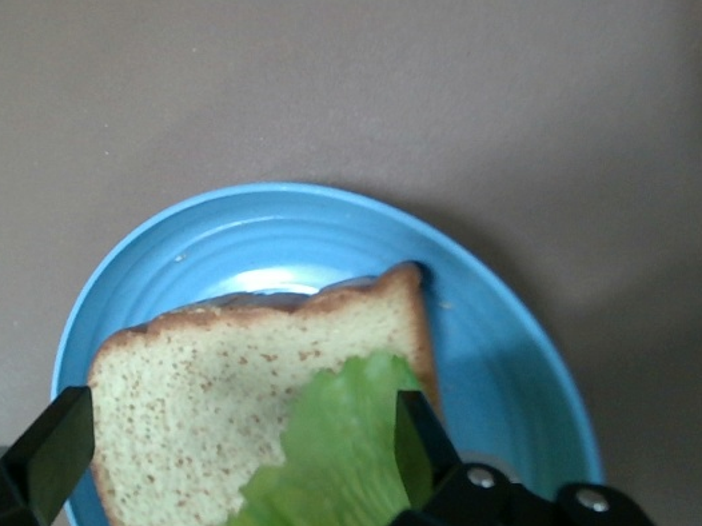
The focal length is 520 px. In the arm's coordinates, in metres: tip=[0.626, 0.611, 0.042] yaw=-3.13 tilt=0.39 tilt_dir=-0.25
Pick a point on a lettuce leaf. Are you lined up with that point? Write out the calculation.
Lettuce leaf: at (338, 482)
Where the gripper would land: (271, 383)
Offset right in the picture ≈ 0.029 m
Offset up in the picture ≈ -0.021 m
Picture right, in the arm's axes = (cos(yaw), sin(yaw)) = (cos(-3.13), sin(-3.13)) = (-1.000, -0.012)
Picture up, in the arm's axes = (-sin(yaw), cos(yaw)) = (0.012, -1.000)
Move = offset right · picture right + offset up · picture up = 0.029 · (-1.000, -0.012) + (-0.021) · (0.012, -1.000) = (-0.029, 0.021) m
Target = tip + move = (0.626, 0.611) + (-0.029, 0.021) = (0.597, 0.632) m
Distance to move = √((-0.029)² + 0.021²) = 0.036 m
Lined up (within 0.02 m)? 0.036 ≥ 0.02, so no
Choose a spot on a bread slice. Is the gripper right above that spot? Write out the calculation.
Bread slice: at (195, 386)
Where the gripper would land: (271, 383)
Offset right in the picture ≈ -0.030 m
Offset up in the picture ≈ -0.005 m
Picture right, in the arm's axes = (cos(yaw), sin(yaw)) = (cos(-3.13), sin(-3.13)) = (-1.000, -0.012)
Picture up, in the arm's axes = (-sin(yaw), cos(yaw)) = (0.012, -1.000)
Move = offset right · picture right + offset up · picture up = -0.030 · (-1.000, -0.012) + (-0.005) · (0.012, -1.000) = (0.030, 0.005) m
Target = tip + move = (0.626, 0.611) + (0.030, 0.005) = (0.656, 0.616) m
Distance to move = √(0.030² + 0.005²) = 0.030 m
Lined up (within 0.02 m)? 0.030 ≥ 0.02, so no
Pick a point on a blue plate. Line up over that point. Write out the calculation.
Blue plate: at (302, 238)
Where the gripper would land: (271, 383)
Offset right in the picture ≈ 0.009 m
Offset up in the picture ≈ 0.050 m
Picture right, in the arm's axes = (cos(yaw), sin(yaw)) = (cos(-3.13), sin(-3.13)) = (-1.000, -0.012)
Picture up, in the arm's axes = (-sin(yaw), cos(yaw)) = (0.012, -1.000)
Move = offset right · picture right + offset up · picture up = 0.009 · (-1.000, -0.012) + 0.050 · (0.012, -1.000) = (-0.008, -0.050) m
Target = tip + move = (0.626, 0.611) + (-0.008, -0.050) = (0.618, 0.561) m
Distance to move = √((-0.008)² + (-0.050)²) = 0.051 m
Lined up to begin with (within 0.02 m)? 0.051 ≥ 0.02, so no
